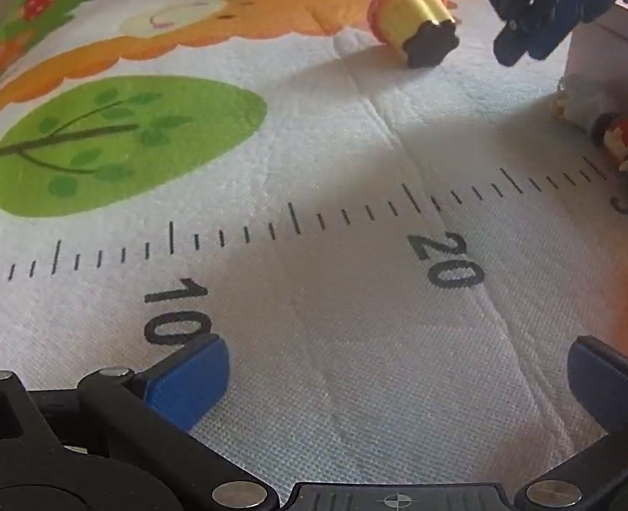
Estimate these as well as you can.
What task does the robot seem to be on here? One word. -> Unclear
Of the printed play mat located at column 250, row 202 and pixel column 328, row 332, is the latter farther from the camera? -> no
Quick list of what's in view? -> Black gripper jaws with blue pads, a printed white cloth, a yellow and black object, a dark blue object, and a small figure next to a pale box-like object at the right.
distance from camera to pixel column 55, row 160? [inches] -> 10.0 inches
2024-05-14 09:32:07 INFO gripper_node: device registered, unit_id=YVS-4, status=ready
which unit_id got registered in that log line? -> YVS-4
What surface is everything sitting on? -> A white fabric sheet printed with a ruler scale and colorful cartoon shapes.
